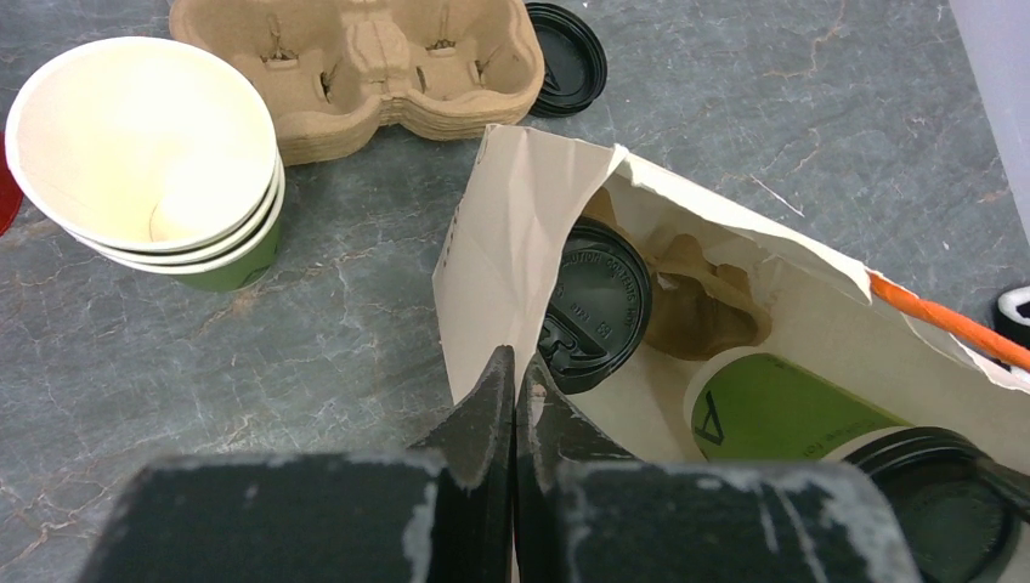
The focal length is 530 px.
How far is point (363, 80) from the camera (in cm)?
31.5
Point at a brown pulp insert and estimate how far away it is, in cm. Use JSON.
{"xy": [355, 66], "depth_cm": 31.0}
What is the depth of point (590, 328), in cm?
25.1
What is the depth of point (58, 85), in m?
0.200
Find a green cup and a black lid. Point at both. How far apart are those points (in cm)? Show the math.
Green cup: pixel (767, 412), depth ≈ 24.6 cm
Black lid: pixel (599, 306), depth ≈ 25.4 cm
Difference across the image ≈ 9.2 cm
Depth difference = 25.4 − 24.6 = 0.8 cm
Straight-line distance = √(difference across the image² + depth difference²) = √(9.2² + 0.8²) = 9.2 cm
